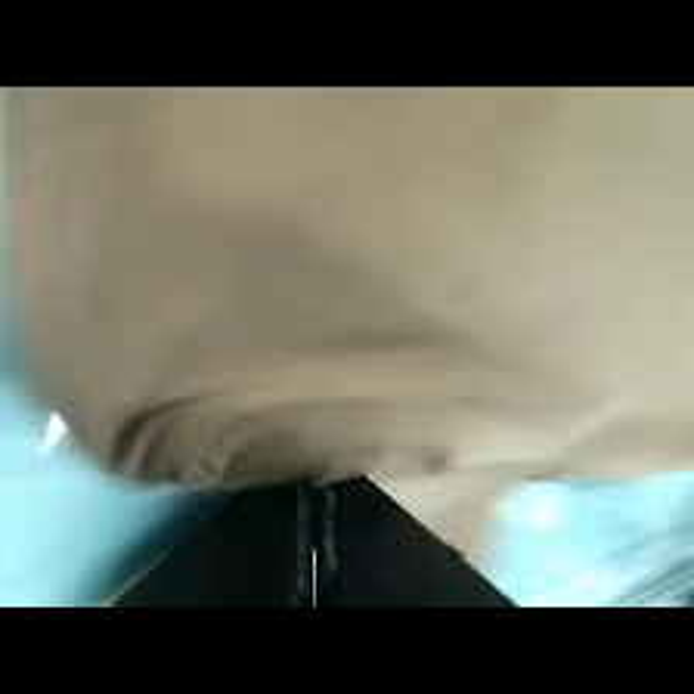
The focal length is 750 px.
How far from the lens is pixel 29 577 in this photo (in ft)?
0.58
